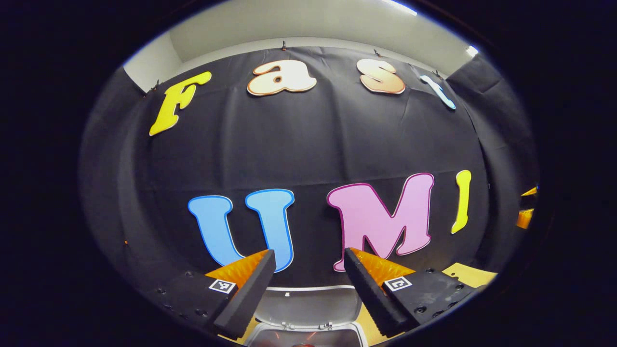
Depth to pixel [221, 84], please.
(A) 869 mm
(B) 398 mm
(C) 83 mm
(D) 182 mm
B

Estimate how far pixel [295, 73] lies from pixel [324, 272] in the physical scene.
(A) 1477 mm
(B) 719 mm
B

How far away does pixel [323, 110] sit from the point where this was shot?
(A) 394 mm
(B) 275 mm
A

